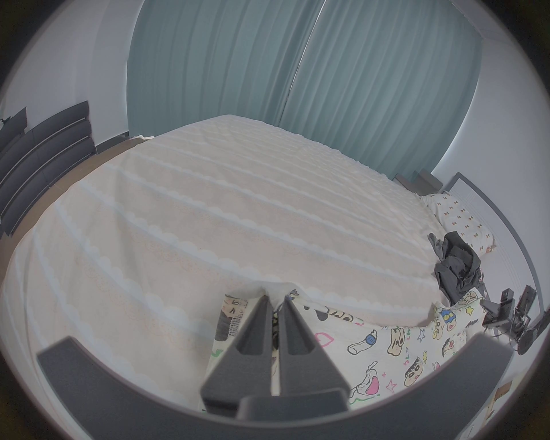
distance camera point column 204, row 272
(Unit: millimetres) 157 millimetres.
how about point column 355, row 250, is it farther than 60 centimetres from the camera No.
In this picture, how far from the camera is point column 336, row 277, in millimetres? 203 millimetres.
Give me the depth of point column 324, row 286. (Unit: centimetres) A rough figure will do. 19 centimetres.
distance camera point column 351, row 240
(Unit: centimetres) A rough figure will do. 28 centimetres.
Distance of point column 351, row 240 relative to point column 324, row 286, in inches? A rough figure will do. 5 inches.
